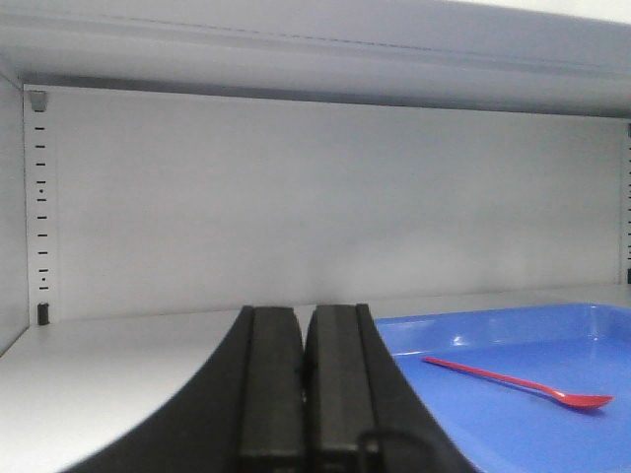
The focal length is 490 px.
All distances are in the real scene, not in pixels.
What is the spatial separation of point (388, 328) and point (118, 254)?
327 millimetres

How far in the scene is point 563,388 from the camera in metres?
0.360

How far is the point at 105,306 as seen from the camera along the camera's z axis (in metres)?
0.567

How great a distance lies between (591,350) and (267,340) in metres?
0.449

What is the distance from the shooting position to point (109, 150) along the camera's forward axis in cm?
56.2

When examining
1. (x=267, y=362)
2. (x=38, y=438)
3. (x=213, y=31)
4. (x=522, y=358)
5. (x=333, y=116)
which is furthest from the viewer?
(x=333, y=116)

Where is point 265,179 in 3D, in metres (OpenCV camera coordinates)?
(-0.048, -0.045, 0.619)

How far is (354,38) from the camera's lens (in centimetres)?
39.1

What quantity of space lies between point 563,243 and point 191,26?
2.132 ft

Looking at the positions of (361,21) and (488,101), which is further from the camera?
(488,101)

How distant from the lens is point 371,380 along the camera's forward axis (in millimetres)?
86

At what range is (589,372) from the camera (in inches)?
15.46

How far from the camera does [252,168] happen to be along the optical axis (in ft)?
2.013

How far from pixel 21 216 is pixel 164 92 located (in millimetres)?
208

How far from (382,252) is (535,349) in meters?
0.255

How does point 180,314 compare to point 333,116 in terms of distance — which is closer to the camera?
point 180,314

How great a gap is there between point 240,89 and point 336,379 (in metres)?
0.552

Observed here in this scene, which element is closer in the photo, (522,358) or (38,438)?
(38,438)

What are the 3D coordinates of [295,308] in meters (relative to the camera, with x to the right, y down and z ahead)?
(-0.010, 0.118, 0.609)

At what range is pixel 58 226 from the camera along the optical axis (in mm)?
548

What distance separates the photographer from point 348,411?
0.077 m

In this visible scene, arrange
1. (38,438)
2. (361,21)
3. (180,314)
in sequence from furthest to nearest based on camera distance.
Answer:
(180,314) → (361,21) → (38,438)

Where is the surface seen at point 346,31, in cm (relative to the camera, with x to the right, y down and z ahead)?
(3.3, -14.0, 37.1)
